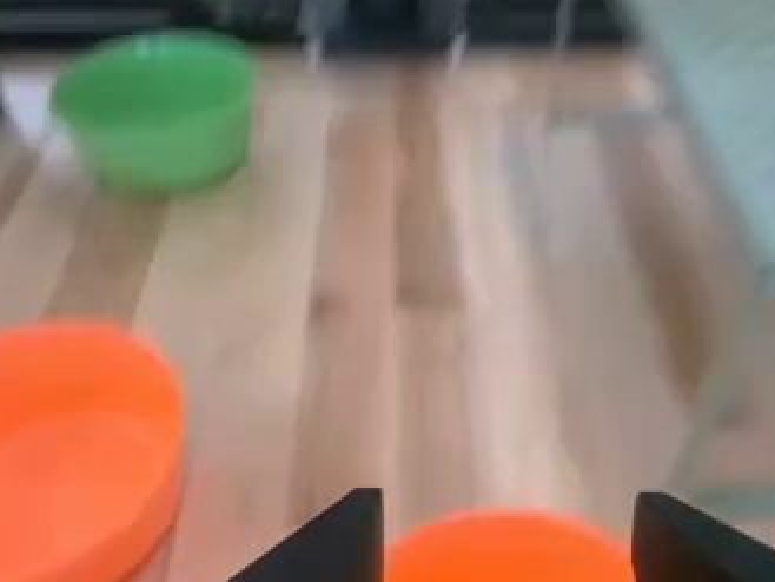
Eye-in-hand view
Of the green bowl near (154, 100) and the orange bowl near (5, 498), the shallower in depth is the orange bowl.
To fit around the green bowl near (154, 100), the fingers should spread 11.6 centimetres.
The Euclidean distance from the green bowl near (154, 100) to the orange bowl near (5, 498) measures 30.1 centimetres.
